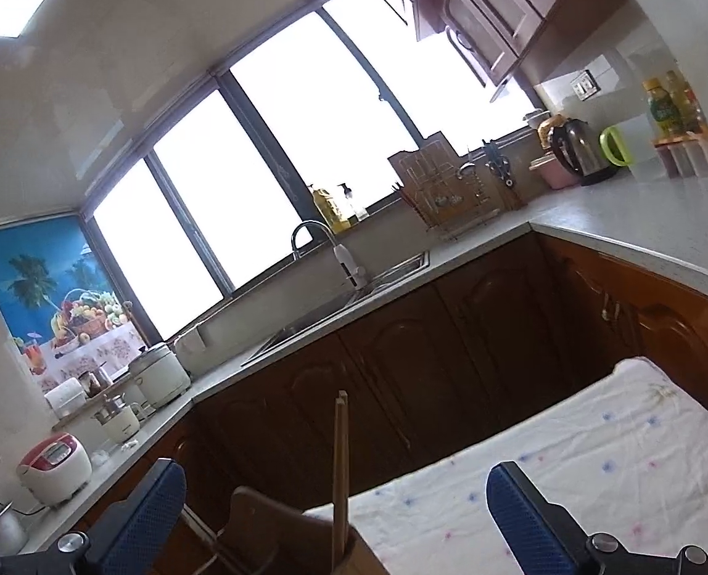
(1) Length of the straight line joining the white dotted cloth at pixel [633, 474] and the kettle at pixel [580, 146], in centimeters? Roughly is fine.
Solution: Around 112 centimeters, point to point.
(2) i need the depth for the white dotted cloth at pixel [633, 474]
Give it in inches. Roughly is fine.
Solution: Roughly 9 inches.
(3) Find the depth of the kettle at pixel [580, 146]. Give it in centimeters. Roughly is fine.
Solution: 102 centimeters, roughly.
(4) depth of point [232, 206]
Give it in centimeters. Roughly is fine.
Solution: Approximately 193 centimeters.
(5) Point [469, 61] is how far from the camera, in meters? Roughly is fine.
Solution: 1.36 meters from the camera.
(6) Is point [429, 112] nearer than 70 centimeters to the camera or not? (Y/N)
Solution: N
